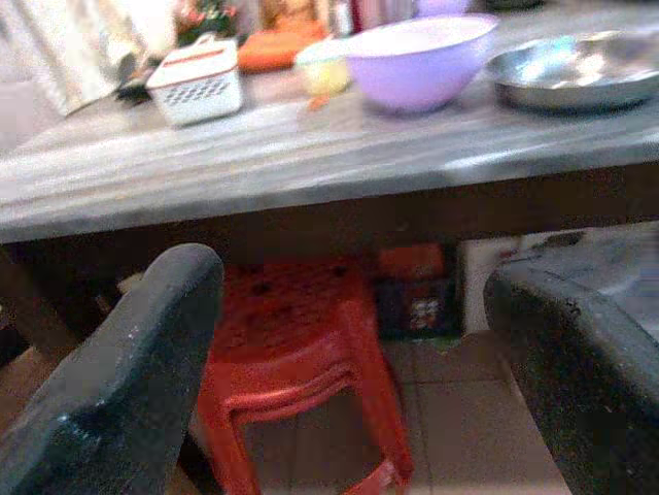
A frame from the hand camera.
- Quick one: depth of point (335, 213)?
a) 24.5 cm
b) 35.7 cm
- b) 35.7 cm
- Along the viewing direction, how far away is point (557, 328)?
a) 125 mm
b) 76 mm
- b) 76 mm
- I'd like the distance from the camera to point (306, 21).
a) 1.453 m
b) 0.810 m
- b) 0.810 m
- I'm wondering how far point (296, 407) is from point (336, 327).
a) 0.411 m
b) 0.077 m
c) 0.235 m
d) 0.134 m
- d) 0.134 m
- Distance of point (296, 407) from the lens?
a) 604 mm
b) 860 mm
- a) 604 mm
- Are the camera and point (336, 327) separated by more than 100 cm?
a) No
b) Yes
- a) No
